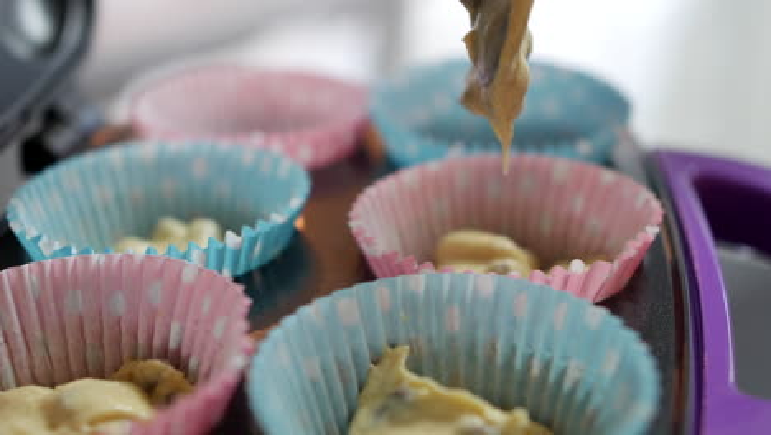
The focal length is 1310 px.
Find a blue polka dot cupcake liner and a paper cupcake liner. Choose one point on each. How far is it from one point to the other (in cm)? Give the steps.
Blue polka dot cupcake liner: pixel (460, 132), depth ≈ 35.7 cm
Paper cupcake liner: pixel (511, 211), depth ≈ 30.6 cm
Difference in the image plane ≈ 2.4 cm
Depth difference = 35.7 - 30.6 = 5.1 cm
Total distance = √(difference in the image plane² + depth difference²) = √(2.4² + 5.1²) = 5.6 cm
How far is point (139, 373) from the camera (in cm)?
25.2
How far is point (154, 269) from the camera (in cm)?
25.5
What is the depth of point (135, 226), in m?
0.312
